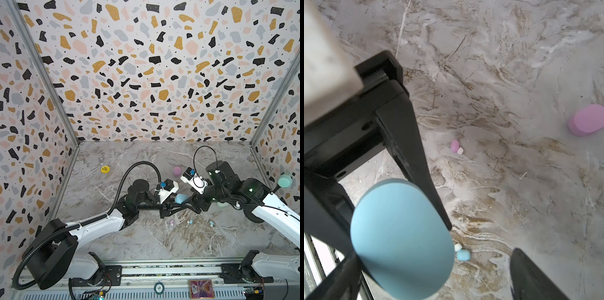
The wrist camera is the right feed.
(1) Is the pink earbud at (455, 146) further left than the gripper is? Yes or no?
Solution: No.
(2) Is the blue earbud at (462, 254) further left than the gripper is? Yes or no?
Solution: No.
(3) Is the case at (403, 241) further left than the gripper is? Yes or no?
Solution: Yes.
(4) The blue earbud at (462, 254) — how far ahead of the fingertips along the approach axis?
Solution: 13.6 cm.
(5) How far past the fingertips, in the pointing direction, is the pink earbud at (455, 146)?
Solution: 24.6 cm.
